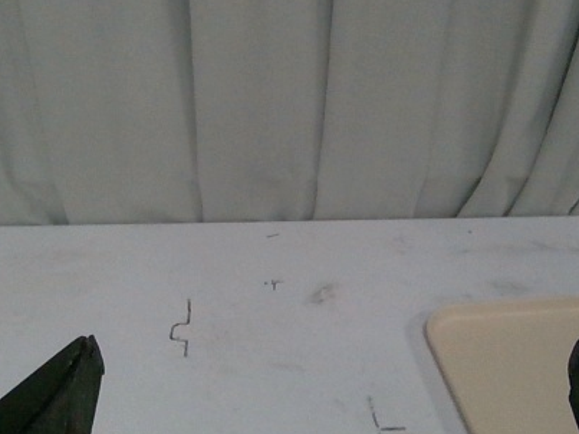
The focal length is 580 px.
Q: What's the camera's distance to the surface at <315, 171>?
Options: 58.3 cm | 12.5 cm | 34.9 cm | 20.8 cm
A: 58.3 cm
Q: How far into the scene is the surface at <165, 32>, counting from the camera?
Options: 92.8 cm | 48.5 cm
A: 48.5 cm
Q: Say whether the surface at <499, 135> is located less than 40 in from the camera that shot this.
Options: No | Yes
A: Yes
